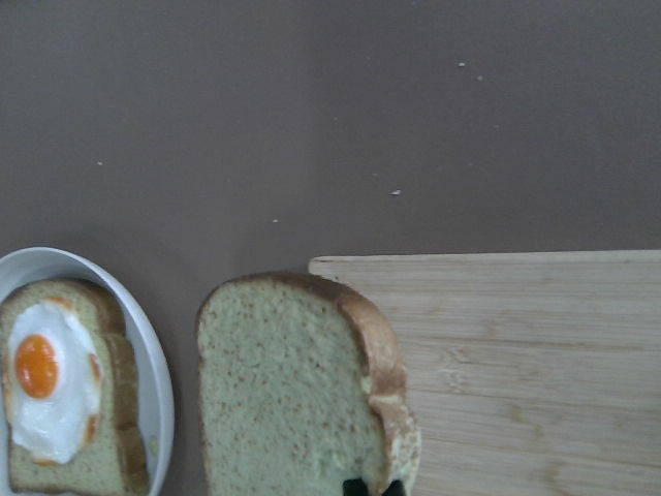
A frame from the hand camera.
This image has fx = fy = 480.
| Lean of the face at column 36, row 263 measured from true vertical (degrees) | 40 |
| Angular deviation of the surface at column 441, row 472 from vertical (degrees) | 83 |
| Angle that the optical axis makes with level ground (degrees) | 68 |
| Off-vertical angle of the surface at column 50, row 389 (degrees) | 86 |
